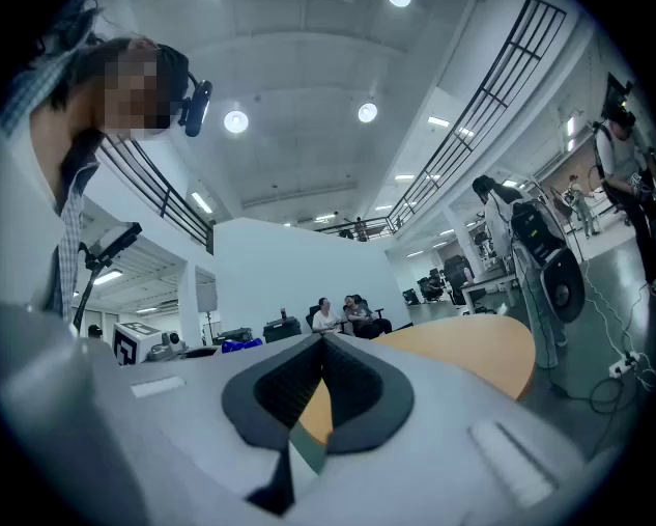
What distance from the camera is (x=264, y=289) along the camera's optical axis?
8.368ft

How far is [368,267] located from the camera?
2963mm

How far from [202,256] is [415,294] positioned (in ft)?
17.01

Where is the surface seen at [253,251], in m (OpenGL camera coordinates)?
(-1.392, 0.208, -2.750)

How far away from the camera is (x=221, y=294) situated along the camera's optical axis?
7.970 feet

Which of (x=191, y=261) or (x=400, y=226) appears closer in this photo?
(x=191, y=261)

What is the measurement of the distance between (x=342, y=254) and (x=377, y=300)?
3.535 feet

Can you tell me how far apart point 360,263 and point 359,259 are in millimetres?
66

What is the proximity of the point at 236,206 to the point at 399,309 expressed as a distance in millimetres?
5320

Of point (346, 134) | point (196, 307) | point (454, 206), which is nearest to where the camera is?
point (196, 307)

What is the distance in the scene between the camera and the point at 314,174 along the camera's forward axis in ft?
14.35

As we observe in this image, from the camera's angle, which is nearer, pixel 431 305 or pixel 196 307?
pixel 196 307

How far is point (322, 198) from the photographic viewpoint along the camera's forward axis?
17.316 ft

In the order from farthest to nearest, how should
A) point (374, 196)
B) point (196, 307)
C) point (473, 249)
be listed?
point (374, 196), point (473, 249), point (196, 307)

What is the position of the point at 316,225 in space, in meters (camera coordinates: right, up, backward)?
(-0.422, 1.382, -5.672)

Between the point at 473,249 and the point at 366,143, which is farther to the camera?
the point at 366,143

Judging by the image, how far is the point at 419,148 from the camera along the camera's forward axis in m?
3.31

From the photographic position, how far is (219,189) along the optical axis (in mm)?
3432

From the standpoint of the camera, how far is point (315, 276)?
108.52 inches

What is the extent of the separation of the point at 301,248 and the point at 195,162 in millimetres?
3217

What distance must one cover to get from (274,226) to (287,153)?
2.17 metres

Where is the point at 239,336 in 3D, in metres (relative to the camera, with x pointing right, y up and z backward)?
(-1.156, -0.976, -1.800)

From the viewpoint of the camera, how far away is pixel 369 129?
3300 millimetres
